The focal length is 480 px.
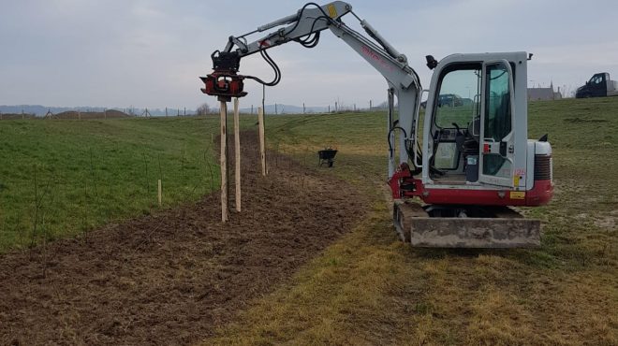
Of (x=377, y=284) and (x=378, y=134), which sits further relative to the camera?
(x=378, y=134)

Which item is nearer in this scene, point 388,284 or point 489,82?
point 388,284

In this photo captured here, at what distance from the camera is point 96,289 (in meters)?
5.21

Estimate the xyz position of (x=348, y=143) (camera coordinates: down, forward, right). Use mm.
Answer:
(-1761, 28406, 2377)

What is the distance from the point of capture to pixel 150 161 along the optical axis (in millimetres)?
13492

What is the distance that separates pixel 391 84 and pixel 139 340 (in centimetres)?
532

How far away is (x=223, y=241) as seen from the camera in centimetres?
721

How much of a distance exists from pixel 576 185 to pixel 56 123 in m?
22.5

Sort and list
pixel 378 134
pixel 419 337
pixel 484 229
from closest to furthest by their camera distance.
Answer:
pixel 419 337 → pixel 484 229 → pixel 378 134

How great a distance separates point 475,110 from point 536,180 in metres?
1.29

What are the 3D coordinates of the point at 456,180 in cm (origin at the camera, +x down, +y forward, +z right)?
(10, 702, 218)

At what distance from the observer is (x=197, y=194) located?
10422mm

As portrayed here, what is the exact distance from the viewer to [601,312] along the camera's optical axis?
460 cm

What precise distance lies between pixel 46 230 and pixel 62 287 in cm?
215

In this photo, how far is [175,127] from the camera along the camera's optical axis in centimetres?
3838

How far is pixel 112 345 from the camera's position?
4004 mm

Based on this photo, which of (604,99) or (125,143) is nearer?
(125,143)

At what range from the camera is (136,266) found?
19.5 ft

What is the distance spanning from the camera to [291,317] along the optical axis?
4551 mm

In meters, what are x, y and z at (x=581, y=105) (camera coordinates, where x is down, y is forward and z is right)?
(-5.05, 35.41, 20.25)

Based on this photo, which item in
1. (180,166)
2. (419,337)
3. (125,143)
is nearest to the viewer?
(419,337)

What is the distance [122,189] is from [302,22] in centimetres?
494

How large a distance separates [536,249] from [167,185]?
24.8ft
